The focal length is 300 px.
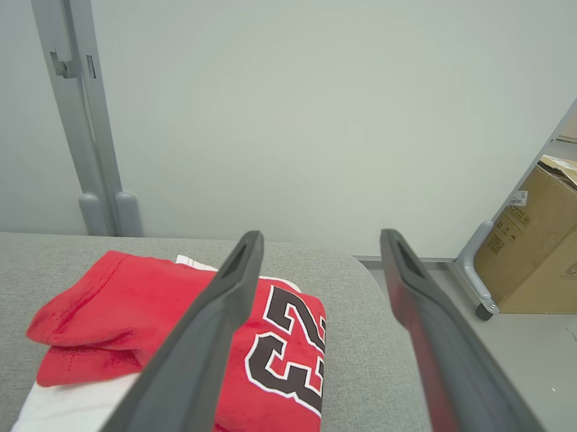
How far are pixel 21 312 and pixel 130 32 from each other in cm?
39.4

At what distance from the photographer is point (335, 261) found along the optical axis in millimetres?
377

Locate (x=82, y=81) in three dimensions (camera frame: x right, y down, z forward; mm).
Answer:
(-322, -211, 472)

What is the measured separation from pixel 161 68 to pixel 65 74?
5.79 inches

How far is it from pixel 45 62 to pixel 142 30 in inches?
6.26

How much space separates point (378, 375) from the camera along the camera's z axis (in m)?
0.27

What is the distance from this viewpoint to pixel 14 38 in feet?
1.41

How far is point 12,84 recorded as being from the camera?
470mm

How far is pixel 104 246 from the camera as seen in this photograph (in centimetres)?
30.9

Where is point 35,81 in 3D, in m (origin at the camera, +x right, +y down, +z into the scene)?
(-0.395, -0.210, 0.469)

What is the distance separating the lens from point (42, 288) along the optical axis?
0.25m

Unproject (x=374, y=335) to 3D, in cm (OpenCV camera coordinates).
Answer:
(9.2, 12.7, 30.7)

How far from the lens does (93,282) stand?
209 mm

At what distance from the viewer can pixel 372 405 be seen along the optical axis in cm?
25.2

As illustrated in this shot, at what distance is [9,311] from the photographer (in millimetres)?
234

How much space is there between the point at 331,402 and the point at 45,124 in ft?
1.98

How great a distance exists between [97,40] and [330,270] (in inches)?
18.46
